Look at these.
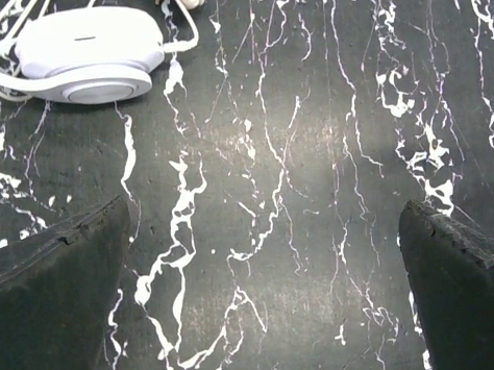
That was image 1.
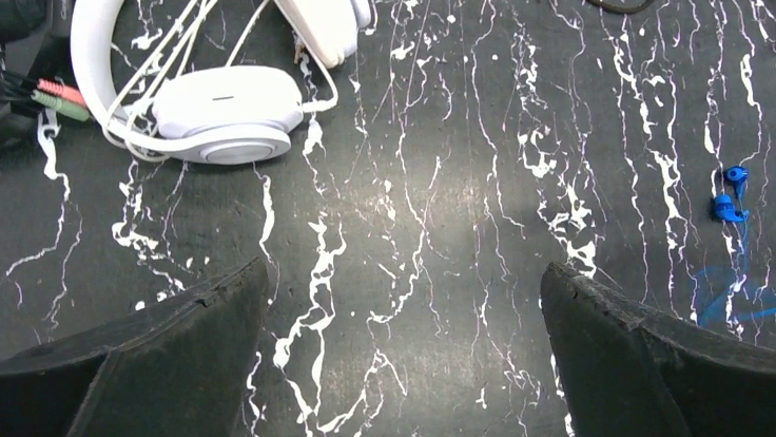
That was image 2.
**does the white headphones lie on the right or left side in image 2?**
Left.

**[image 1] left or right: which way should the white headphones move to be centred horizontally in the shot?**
Right.

